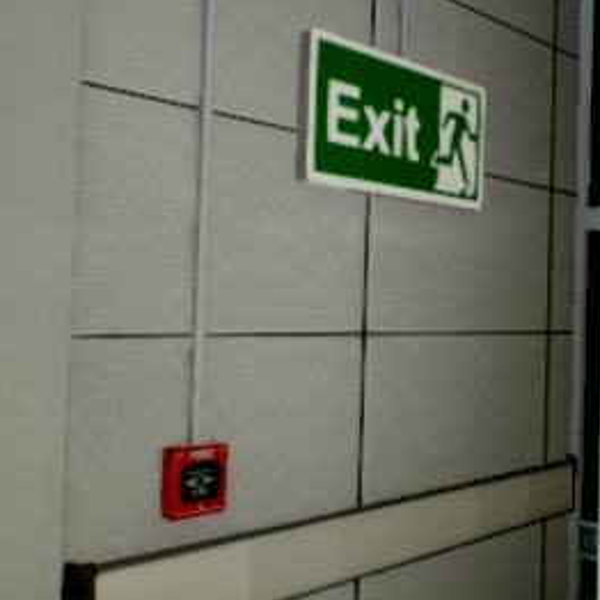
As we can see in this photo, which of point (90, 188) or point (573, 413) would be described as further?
point (573, 413)

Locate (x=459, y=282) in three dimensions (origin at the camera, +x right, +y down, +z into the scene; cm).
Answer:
(48, -5, 212)

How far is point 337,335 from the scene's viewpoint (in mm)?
1865

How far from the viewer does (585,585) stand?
7.93ft

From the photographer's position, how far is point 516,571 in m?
2.29

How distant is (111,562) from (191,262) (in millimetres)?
612

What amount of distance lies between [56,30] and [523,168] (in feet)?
4.71

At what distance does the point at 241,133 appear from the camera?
5.58 feet

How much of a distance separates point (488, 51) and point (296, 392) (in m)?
1.21

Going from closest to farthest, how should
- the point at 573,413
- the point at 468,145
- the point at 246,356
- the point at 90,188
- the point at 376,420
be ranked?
the point at 90,188, the point at 246,356, the point at 376,420, the point at 468,145, the point at 573,413

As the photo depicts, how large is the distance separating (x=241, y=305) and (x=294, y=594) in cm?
68

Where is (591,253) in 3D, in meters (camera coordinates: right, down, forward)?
(1.03, -0.16, 2.42)

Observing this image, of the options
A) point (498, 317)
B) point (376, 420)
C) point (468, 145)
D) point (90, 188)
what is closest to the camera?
point (90, 188)

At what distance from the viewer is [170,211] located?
5.28ft

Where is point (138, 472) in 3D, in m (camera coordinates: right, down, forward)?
(-0.31, 0.35, 1.58)

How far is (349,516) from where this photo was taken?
1.83 metres

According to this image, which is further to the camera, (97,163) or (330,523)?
(330,523)

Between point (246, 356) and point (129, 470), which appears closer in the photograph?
point (129, 470)

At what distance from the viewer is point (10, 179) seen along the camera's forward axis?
1407 millimetres

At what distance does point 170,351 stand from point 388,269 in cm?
64

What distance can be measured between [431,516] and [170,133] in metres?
1.20

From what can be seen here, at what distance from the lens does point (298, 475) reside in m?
1.80

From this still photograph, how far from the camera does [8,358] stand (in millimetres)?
1410
